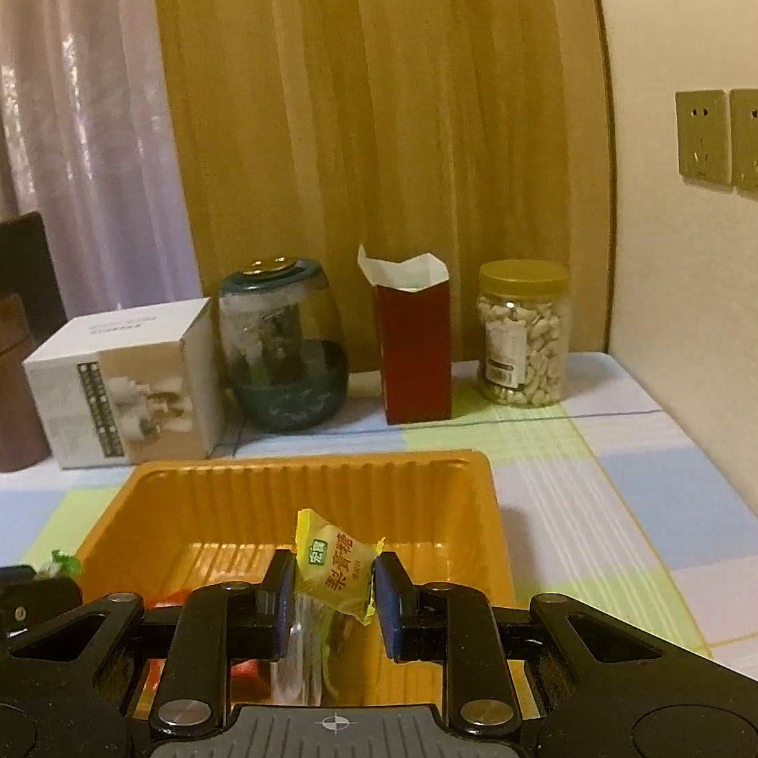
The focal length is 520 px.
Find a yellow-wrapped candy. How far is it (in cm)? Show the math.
Location: (336, 567)
Opposite edges: (318, 602), (349, 534)
Apparent size = √((349 − 318)² + (602 − 534)²) = 75 px
Actual size ≈ 2.2 cm
Distance from the camera = focal length × actual size ÷ apparent size = 520 × 2.2 ÷ 75 = 15.3 cm
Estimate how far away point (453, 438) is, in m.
0.48
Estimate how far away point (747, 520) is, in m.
0.32
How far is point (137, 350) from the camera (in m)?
0.45
